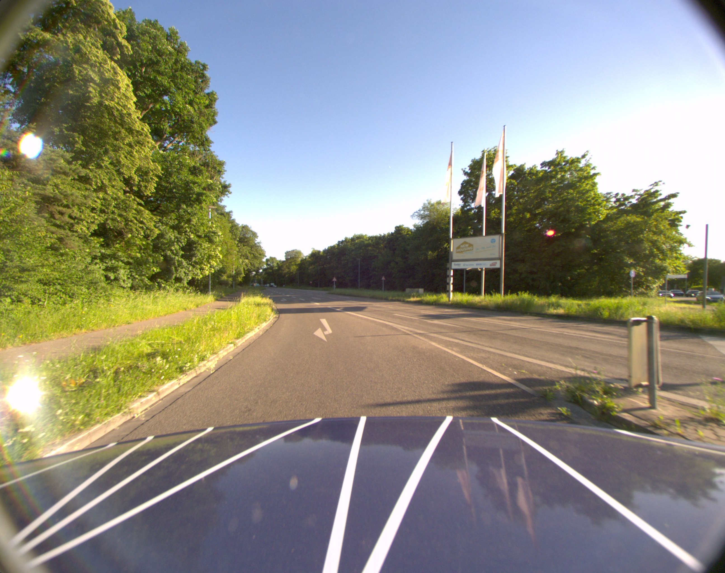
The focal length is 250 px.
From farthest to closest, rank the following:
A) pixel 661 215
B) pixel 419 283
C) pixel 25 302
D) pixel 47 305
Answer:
pixel 419 283 > pixel 661 215 > pixel 47 305 > pixel 25 302

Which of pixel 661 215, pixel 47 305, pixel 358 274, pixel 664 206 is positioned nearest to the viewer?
pixel 47 305

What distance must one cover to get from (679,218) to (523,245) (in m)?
15.6

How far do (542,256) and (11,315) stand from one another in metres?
38.8

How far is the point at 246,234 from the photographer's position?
7797 cm

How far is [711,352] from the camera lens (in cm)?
599

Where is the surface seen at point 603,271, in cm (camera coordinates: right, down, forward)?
(2443, -183, 2600)

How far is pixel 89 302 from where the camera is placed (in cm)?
990

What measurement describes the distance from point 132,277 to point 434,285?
38010mm

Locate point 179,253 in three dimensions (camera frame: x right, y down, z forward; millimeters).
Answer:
(-12375, -2417, 17083)

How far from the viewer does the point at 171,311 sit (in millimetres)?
12846

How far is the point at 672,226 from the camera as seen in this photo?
28689 mm

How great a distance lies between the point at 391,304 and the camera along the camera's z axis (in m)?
20.1

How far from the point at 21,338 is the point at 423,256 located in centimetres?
4077

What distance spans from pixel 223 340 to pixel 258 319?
390 cm

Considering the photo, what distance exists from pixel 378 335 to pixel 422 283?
38.6 m

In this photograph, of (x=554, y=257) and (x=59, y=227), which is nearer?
(x=59, y=227)

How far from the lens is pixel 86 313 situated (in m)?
8.93

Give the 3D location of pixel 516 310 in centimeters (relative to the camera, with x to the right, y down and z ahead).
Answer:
(777, 105, 1294)

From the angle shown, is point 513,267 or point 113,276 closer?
point 113,276

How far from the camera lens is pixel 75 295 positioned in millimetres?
9740

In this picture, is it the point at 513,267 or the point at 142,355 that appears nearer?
the point at 142,355

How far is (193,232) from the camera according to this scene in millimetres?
18146
